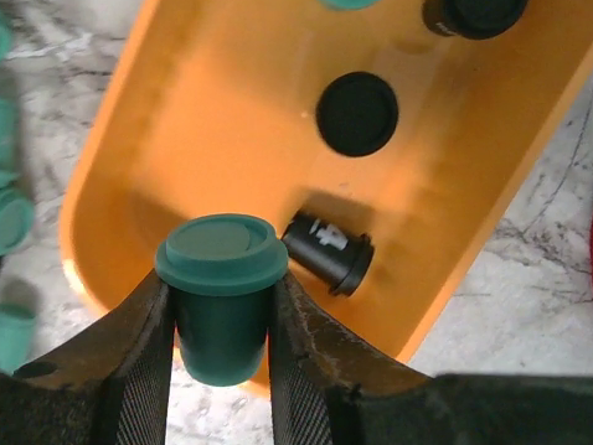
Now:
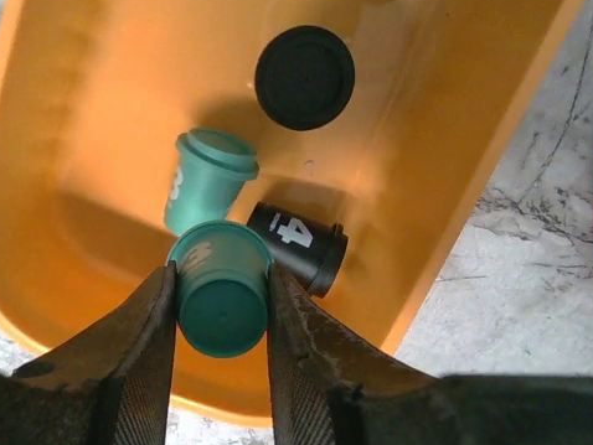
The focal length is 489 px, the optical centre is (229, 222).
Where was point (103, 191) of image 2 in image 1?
[167, 195]
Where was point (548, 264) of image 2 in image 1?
[545, 288]
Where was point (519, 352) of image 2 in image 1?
[515, 364]
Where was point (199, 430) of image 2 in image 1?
[227, 415]
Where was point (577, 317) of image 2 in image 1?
[567, 337]
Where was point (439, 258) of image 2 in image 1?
[460, 271]
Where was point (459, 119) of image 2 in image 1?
[482, 158]
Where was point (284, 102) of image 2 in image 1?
[340, 132]
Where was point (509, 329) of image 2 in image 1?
[508, 342]
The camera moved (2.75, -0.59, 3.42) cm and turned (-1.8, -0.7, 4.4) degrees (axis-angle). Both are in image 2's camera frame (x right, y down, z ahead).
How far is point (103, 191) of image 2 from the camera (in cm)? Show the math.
In image 1: (167, 195)
Lens distortion: small
With the camera's turn undone = (167, 195) rotated by (1.8, 0.7, -4.4) degrees = (170, 184)
Disparity in x = 170 - 103 = 67 px
Pixels from centre = 170 - 229 = -59 px
Depth = (focal length · move right - pixels from centre · move ahead) / disparity = (489 · 2.75 - (-59) · 3.42) / 67 = (1344.75 - (-201.78)) / 67 = 1546.53 / 67 = 23.1 cm
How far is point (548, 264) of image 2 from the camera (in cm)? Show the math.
In image 1: (545, 288)
Lens distortion: small
With the camera's turn undone = (545, 288) rotated by (1.8, 0.7, -4.4) degrees = (556, 248)
Disparity in y = 248 - 264 = -16 px
Pixels from centre = 248 - 222 = 26 px
Depth = (focal length · move down - pixels from centre · move ahead) / disparity = (489 · (-0.59) - 26 · 3.42) / (-16) = (-288.51 - 88.92) / (-16) = -377.43 / (-16) = 23.6 cm
